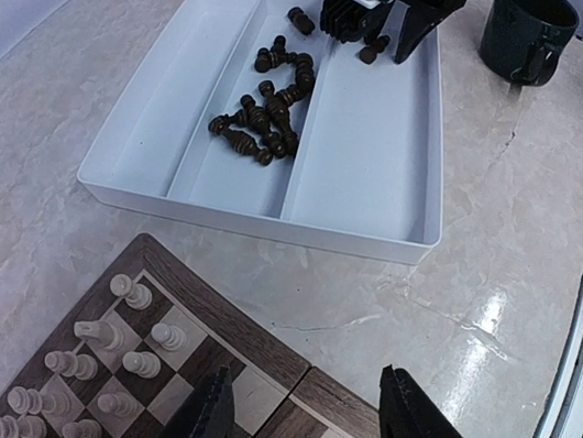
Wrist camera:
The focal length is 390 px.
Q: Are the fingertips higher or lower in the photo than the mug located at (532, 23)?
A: Lower
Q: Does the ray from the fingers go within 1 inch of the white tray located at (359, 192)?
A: No
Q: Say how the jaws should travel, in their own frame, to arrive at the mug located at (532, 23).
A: Right by 8.3 inches / up by 4.0 inches / forward by 10.3 inches
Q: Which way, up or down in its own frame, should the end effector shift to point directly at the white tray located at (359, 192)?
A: Down
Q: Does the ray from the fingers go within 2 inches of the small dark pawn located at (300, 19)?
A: No
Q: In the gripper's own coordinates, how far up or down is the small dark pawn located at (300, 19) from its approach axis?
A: Up by 3.4 inches
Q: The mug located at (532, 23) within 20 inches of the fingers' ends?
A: Yes
